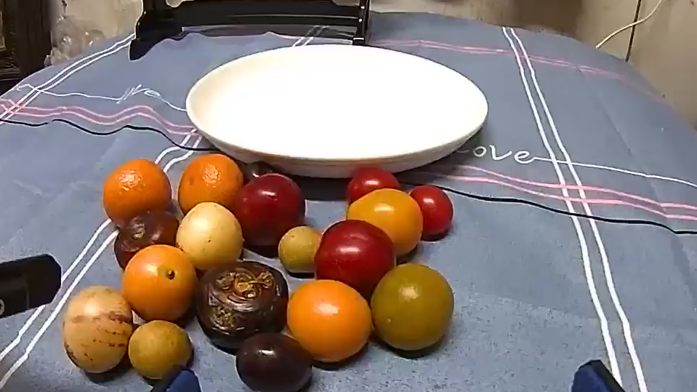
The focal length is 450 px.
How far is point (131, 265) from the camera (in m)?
0.18
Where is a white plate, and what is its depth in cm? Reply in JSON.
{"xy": [323, 110], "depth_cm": 39.1}
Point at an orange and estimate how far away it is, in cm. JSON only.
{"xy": [331, 321], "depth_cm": 18.2}
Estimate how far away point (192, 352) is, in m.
0.19
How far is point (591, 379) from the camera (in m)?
0.10
